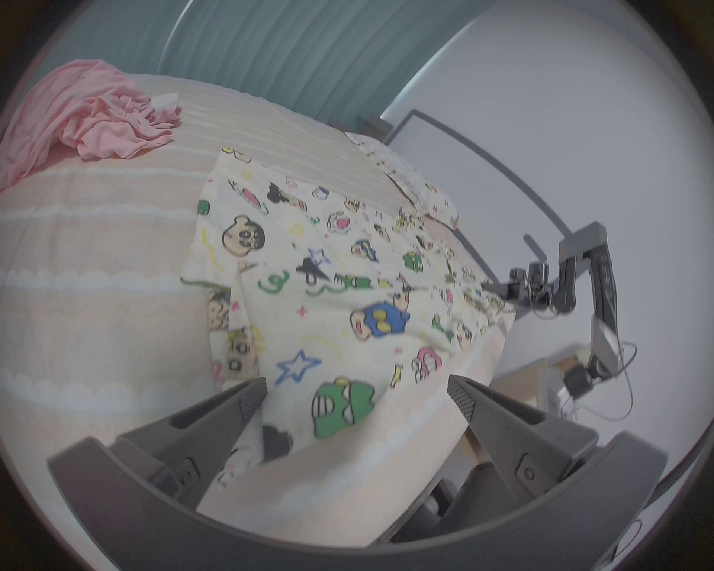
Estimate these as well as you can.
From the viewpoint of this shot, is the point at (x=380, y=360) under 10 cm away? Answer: No
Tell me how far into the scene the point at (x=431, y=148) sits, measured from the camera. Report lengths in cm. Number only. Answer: 102.8
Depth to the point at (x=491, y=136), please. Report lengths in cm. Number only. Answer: 76.4
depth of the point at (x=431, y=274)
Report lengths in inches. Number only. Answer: 14.3
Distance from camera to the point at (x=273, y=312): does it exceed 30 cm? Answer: No
